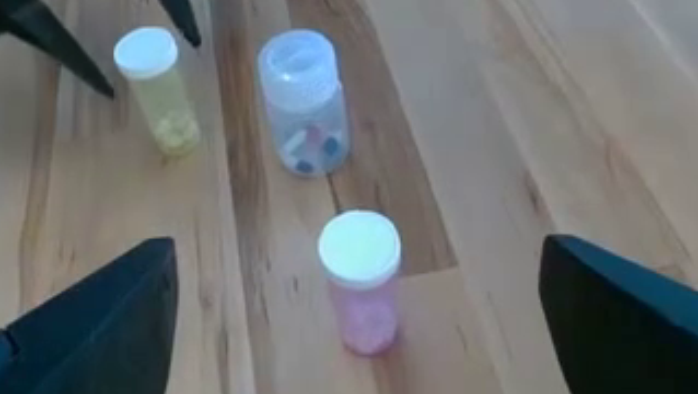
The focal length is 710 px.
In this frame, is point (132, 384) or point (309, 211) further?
point (309, 211)

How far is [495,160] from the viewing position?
324 millimetres

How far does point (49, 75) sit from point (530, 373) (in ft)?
0.957

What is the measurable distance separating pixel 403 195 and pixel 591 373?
0.730 feet

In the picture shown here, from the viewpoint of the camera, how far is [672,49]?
0.357 metres

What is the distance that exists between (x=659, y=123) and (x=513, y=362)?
0.138 m

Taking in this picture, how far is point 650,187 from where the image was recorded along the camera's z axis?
1.014 feet

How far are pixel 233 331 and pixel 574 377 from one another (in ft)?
0.659

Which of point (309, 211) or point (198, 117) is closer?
point (309, 211)

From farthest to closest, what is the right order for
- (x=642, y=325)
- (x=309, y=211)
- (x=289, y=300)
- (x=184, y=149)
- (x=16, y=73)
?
(x=16, y=73)
(x=184, y=149)
(x=309, y=211)
(x=289, y=300)
(x=642, y=325)

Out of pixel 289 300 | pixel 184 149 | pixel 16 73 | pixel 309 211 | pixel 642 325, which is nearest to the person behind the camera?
pixel 642 325

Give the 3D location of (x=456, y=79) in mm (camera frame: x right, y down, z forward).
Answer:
(53, -59, 355)

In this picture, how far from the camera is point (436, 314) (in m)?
0.281

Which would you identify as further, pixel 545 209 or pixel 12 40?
pixel 12 40

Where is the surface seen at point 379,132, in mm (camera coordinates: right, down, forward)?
(14, -31, 338)

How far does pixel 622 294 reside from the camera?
0.284 ft

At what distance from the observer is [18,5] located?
1.022ft

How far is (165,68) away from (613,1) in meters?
0.242

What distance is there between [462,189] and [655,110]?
100 millimetres

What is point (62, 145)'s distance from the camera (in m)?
0.349

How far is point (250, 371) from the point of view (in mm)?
272

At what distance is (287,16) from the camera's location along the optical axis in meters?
0.394

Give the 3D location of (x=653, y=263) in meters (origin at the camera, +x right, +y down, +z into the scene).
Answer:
(0.119, 0.026, 0.288)
